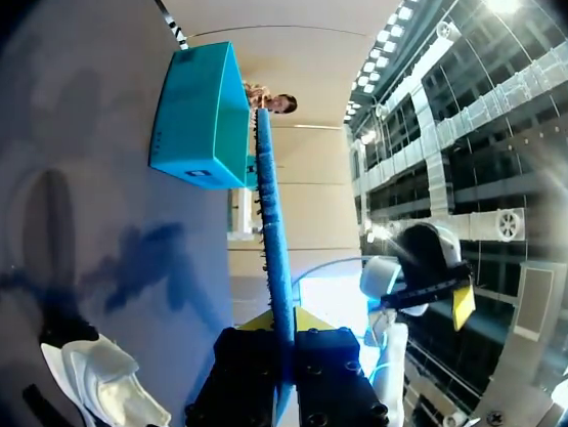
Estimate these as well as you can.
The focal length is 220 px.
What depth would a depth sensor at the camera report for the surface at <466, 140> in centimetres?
318
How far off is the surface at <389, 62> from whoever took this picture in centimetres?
435
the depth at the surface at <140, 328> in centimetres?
29
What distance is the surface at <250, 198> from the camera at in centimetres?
208
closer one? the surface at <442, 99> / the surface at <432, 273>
surface at <432, 273>
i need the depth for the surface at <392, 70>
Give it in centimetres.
456
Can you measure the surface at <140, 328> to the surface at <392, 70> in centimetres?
690
